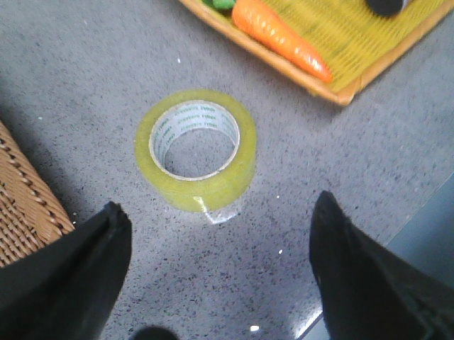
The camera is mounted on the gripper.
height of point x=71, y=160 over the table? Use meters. roughly 0.00 m
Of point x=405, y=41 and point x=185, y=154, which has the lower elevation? point x=185, y=154
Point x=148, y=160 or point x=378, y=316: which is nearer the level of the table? point x=148, y=160
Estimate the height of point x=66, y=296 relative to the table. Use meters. roughly 0.24 m
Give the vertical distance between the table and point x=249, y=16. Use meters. roughly 0.04 m
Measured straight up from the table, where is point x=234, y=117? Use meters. roughly 0.05 m
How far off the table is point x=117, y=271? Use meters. roughly 0.22 m
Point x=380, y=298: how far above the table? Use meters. roughly 0.23 m
